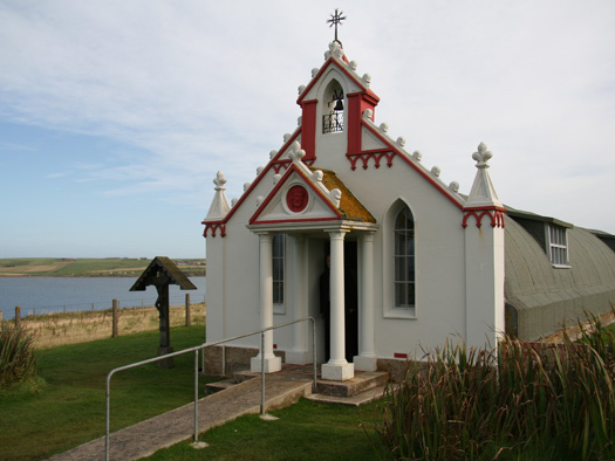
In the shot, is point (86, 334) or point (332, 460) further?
point (86, 334)

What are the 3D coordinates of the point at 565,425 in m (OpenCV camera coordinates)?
(2.63, 2.00, 6.12)

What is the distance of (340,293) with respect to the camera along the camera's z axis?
11662mm

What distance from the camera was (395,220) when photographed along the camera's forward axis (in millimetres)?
12939

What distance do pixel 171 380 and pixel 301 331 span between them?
333cm

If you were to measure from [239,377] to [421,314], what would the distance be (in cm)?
401

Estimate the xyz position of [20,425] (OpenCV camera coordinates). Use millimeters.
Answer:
(-4745, 3225, 9658)

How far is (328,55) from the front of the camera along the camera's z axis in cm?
1371

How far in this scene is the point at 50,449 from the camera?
26.7 feet

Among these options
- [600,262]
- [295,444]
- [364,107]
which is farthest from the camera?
[600,262]

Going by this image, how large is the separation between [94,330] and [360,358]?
17.1 metres

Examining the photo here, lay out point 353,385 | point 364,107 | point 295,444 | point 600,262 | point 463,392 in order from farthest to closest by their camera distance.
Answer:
1. point 600,262
2. point 364,107
3. point 353,385
4. point 295,444
5. point 463,392

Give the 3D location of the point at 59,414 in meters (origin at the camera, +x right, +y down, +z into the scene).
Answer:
(-4.41, 3.28, 10.40)

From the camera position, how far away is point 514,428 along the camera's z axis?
21.3 feet

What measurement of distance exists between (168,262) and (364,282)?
20.6 ft

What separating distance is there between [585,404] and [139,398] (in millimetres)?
8700

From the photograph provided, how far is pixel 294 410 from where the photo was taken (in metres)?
10.1

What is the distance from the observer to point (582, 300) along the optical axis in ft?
62.0

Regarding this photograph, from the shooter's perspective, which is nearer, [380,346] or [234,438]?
[234,438]

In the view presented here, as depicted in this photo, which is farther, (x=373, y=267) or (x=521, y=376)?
(x=373, y=267)

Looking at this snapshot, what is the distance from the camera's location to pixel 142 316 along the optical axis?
33509mm

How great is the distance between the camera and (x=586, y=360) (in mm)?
6355

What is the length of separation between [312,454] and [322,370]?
3909 millimetres
